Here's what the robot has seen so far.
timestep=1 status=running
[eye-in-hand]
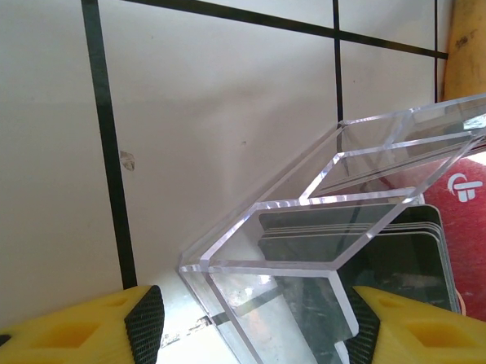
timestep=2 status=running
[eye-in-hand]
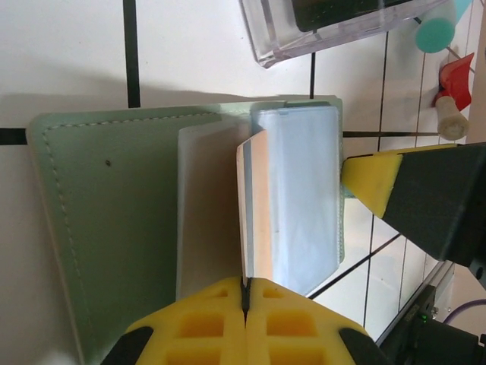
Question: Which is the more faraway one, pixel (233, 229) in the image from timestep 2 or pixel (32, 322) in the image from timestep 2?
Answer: pixel (233, 229) in the image from timestep 2

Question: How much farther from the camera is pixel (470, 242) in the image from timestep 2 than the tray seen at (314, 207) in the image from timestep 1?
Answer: 4.6 cm

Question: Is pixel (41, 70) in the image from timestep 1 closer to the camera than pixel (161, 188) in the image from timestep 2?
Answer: yes

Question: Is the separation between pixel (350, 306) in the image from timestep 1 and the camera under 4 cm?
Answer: no

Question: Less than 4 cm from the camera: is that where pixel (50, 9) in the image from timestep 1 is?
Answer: no

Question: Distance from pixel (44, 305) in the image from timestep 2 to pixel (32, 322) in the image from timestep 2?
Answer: approx. 0.5 cm

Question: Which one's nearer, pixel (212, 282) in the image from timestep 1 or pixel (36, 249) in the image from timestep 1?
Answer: pixel (36, 249) in the image from timestep 1

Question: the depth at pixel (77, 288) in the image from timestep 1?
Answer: approx. 8.3 cm

